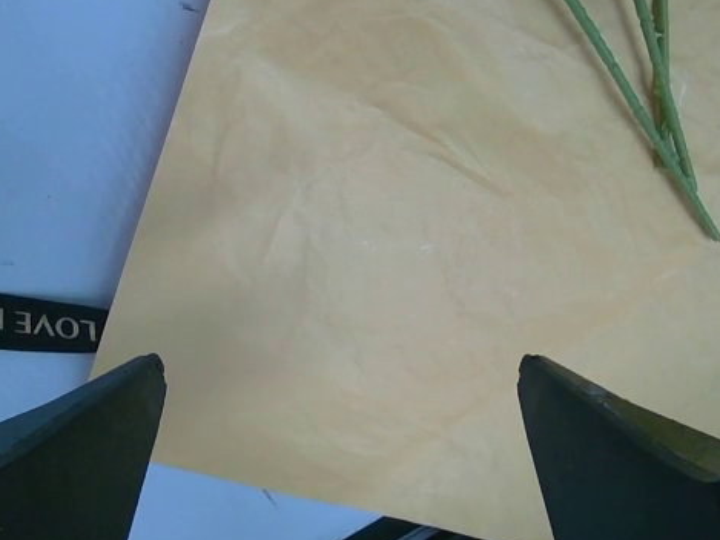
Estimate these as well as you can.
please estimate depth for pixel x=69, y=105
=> 24.0 centimetres, roughly.
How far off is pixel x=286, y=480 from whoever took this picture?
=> I'd say 30.4 centimetres.
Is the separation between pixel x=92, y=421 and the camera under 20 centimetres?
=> yes
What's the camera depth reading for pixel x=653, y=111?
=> That's 30.4 centimetres.
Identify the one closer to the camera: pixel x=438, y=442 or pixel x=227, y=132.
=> Going with pixel x=227, y=132.
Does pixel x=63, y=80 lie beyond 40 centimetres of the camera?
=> no
